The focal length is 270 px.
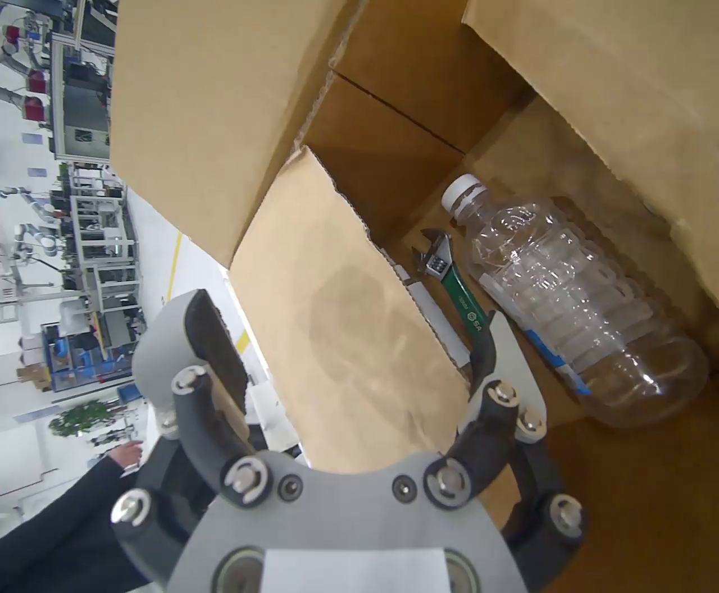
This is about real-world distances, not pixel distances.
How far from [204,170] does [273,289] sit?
9.8 centimetres

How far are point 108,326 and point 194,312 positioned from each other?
5.578m

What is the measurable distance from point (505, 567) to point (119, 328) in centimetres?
565.4

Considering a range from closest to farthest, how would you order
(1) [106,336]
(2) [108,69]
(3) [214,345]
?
1. (3) [214,345]
2. (2) [108,69]
3. (1) [106,336]

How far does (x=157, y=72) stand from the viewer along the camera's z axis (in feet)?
0.508

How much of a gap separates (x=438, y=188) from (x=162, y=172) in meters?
0.228

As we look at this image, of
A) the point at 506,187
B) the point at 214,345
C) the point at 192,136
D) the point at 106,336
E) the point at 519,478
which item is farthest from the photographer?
the point at 106,336

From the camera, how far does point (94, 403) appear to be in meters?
4.758

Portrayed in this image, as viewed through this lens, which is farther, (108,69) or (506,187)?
(108,69)

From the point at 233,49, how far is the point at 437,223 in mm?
194

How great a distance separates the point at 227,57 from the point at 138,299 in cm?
558.6

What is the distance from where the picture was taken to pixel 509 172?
0.203 metres

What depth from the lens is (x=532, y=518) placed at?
62 millimetres

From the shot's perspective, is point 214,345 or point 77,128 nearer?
point 214,345

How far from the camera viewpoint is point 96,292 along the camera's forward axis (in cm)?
387.2

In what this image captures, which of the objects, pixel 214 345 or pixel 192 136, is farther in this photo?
pixel 192 136

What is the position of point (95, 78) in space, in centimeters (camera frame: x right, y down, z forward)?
(-246.5, -213.1, 229.7)

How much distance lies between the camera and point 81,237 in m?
3.583

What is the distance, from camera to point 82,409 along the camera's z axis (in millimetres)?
4632

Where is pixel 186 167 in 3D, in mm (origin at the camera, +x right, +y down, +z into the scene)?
(-117, -94, 186)

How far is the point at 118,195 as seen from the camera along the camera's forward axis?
4.021 meters

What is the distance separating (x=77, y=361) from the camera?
440.2cm

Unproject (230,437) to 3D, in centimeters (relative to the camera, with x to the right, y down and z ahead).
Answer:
(-3.1, 3.6, 6.8)
